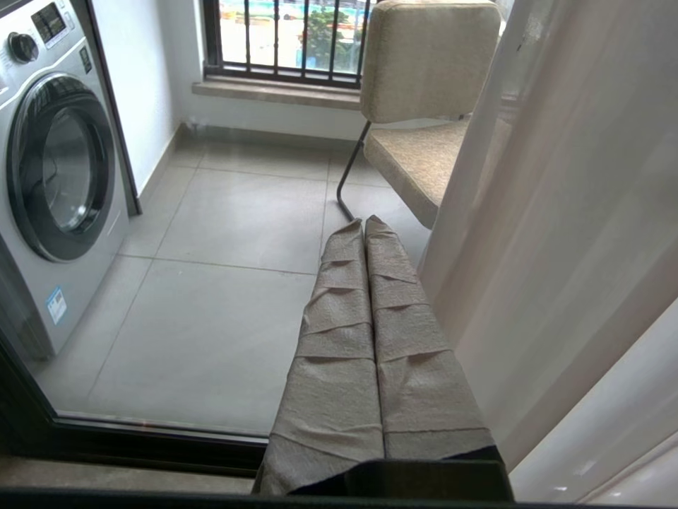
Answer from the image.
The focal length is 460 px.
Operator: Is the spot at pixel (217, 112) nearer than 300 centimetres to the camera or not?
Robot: Yes
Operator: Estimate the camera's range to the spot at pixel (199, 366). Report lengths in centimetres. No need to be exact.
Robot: 131 centimetres
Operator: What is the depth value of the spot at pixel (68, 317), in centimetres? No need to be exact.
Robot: 127 centimetres
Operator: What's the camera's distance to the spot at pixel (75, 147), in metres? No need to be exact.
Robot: 1.22 metres
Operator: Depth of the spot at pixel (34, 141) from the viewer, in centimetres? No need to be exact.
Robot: 101 centimetres
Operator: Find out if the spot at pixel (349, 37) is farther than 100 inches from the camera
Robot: No
